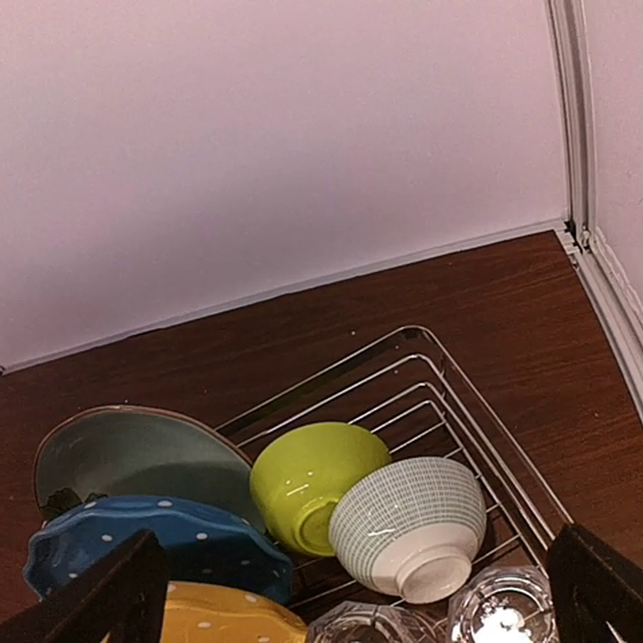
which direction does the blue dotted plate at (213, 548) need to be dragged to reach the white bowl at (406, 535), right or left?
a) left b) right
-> b
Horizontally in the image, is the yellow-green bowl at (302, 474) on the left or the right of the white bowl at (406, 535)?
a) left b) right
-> a
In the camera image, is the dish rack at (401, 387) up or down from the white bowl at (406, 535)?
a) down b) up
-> b
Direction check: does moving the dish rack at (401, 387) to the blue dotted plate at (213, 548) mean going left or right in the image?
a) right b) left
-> b
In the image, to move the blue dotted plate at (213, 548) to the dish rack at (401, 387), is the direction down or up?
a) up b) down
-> a
